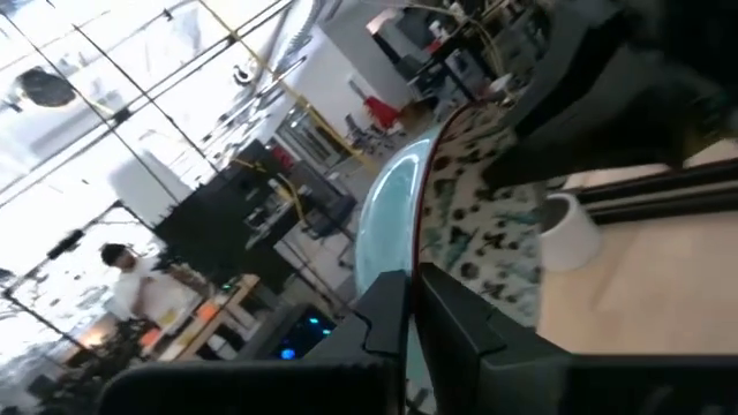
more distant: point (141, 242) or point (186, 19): Point (186, 19)
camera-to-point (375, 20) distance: 17.4 ft
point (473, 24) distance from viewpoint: 13.0 ft
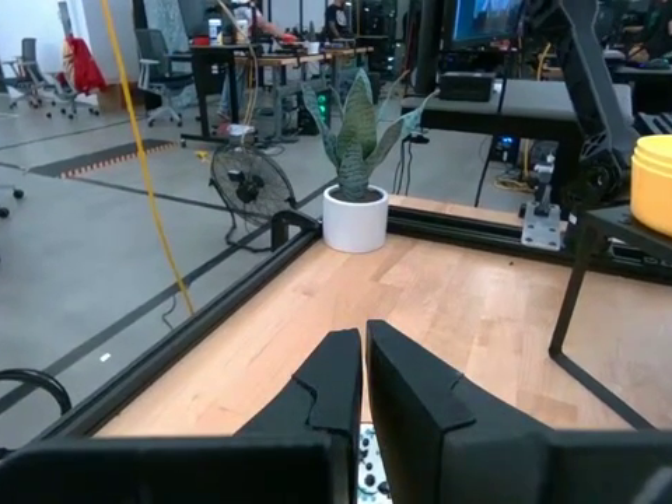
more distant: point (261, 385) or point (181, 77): Point (181, 77)
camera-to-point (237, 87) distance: 14.4 ft
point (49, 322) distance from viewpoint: 6.1 ft
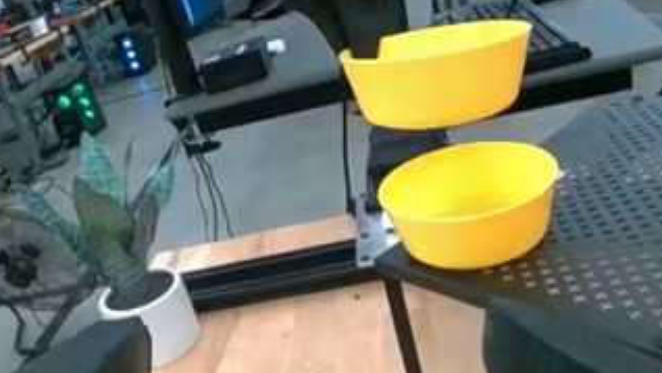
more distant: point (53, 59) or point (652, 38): Point (53, 59)
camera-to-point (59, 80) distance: 15.4 ft
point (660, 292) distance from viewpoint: 1.3 ft
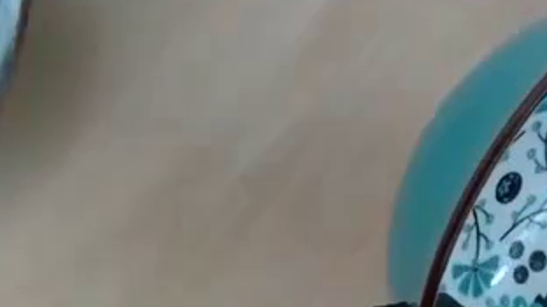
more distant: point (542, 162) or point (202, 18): Point (202, 18)
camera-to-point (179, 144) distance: 0.7 ft
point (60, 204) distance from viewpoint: 0.6 ft
